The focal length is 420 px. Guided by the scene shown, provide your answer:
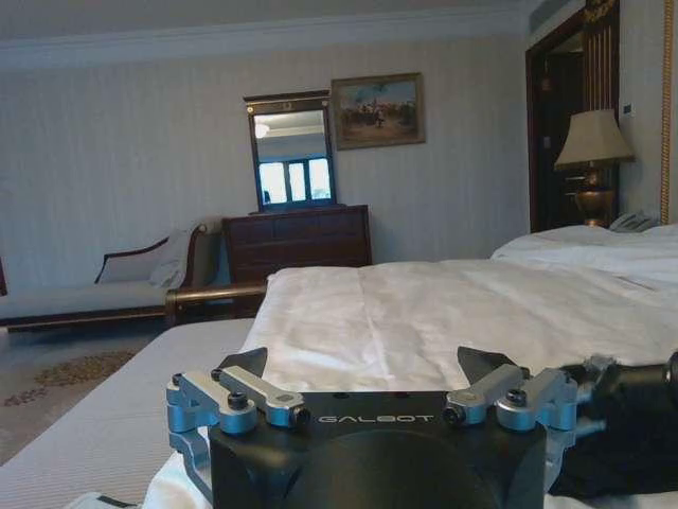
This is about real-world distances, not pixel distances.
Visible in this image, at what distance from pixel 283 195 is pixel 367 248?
94.0cm

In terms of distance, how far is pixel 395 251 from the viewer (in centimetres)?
388.2

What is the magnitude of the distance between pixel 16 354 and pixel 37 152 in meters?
1.74

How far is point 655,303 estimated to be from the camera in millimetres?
958

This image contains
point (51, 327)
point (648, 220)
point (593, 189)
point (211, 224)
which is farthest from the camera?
point (51, 327)

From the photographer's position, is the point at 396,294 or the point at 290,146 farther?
the point at 290,146

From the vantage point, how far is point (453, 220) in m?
3.87

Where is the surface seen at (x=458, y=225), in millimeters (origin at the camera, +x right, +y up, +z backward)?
(1083, 320, -3882)

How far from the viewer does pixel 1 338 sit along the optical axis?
357.7 centimetres

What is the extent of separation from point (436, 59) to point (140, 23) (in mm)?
2487

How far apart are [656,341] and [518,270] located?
0.62 m

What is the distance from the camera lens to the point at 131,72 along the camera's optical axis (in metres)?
3.56

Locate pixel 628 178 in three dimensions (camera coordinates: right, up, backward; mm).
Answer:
(1792, 506, -2590)

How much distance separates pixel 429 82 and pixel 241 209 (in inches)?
79.70

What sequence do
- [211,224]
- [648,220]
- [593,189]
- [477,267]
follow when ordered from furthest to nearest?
[211,224] → [593,189] → [648,220] → [477,267]

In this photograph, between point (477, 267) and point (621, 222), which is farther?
point (621, 222)

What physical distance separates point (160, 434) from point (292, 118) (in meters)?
3.19

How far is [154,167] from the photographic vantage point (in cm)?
368.0

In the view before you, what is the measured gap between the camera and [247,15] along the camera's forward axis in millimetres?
3358

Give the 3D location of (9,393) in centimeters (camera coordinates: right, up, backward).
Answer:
(-189.3, -76.3, -236.0)

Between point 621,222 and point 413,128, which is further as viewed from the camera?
point 413,128

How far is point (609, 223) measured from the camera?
260.1cm

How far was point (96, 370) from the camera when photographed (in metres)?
2.64
